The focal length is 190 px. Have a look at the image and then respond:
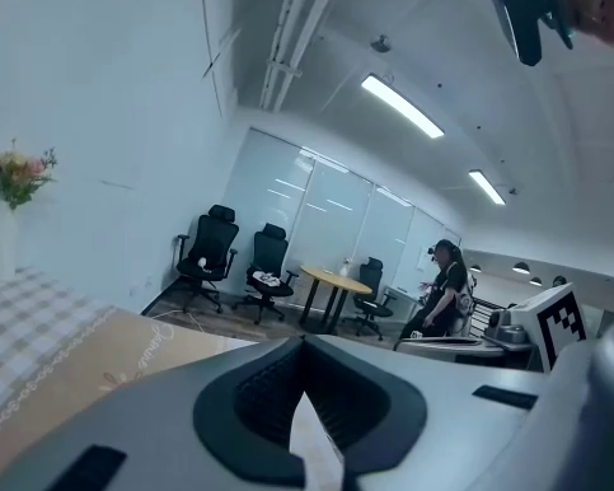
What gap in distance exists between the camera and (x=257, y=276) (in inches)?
88.90

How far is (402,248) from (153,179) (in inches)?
146.79

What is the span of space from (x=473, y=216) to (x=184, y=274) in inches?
235.32

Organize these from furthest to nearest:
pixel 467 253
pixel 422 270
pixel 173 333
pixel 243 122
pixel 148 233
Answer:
pixel 467 253
pixel 422 270
pixel 243 122
pixel 148 233
pixel 173 333

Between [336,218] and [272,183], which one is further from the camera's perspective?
[336,218]

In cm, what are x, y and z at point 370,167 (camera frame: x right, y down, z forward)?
(109.0, -133.2, 306.0)

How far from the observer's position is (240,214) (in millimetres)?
2501

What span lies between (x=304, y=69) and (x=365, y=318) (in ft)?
12.72

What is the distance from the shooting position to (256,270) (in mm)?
2349

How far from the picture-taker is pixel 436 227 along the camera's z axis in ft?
12.15

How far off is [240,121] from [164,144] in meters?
1.78

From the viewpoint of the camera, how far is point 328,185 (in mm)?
2875

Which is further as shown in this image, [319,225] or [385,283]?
[385,283]

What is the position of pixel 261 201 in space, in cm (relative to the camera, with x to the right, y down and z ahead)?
(-63.5, -61.4, 258.0)

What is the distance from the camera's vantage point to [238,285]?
2559mm

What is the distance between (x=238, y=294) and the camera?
257.1 cm

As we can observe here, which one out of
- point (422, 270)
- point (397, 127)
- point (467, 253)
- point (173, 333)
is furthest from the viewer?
point (467, 253)

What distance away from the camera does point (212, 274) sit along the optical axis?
189.1 cm

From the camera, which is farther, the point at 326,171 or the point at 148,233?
the point at 326,171

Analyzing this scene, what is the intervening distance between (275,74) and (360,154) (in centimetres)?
182.4

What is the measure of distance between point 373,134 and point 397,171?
0.81m

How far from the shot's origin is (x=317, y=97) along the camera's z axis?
258.0 cm

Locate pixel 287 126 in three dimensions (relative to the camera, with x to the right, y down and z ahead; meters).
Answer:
(-0.274, -1.780, 2.579)
